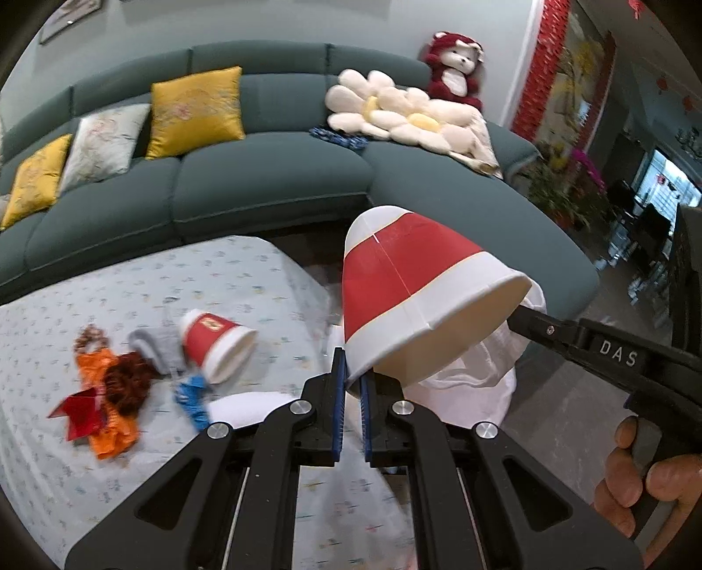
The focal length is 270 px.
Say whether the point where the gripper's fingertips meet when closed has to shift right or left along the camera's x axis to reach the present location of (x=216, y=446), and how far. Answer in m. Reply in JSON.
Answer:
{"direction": "left", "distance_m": 0.036}

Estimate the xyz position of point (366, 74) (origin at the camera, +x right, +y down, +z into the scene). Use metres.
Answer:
(0.078, -1.170, 1.171)

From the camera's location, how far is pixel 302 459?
0.066 meters

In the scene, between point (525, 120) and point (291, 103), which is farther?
point (525, 120)

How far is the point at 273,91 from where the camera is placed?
1.017 metres

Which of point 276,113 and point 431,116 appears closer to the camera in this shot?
point 276,113

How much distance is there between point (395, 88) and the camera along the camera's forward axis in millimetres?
1158

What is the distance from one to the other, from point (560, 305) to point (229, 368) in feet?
2.551

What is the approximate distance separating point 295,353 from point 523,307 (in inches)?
10.40

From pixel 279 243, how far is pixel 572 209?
71.99 inches

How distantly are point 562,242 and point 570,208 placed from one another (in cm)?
91.4

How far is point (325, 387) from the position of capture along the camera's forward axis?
9.1cm

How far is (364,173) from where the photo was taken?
0.914m

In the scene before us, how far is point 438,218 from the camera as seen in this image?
28.31 inches

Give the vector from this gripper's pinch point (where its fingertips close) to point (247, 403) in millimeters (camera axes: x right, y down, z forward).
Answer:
(-110, 90, 121)

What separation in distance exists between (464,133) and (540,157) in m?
0.547

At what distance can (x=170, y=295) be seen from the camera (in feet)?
1.155

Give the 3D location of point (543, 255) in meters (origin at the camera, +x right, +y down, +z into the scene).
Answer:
(0.594, -0.090, 0.685)

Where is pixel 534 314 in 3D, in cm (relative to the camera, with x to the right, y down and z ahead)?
(11.6, 1.9, 14.4)

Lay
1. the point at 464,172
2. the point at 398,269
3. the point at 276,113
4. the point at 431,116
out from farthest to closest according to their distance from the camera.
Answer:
the point at 431,116 > the point at 276,113 > the point at 464,172 > the point at 398,269

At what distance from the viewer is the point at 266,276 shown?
41.2 centimetres

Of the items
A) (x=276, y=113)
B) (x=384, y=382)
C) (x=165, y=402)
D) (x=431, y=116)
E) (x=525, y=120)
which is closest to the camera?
(x=384, y=382)

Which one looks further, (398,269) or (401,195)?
(401,195)

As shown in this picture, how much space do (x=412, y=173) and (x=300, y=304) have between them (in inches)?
27.95

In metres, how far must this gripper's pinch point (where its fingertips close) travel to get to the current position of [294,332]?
0.233

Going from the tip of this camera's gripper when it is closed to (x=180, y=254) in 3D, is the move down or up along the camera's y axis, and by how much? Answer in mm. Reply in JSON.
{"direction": "up", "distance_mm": 89}

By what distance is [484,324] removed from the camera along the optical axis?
0.124 m
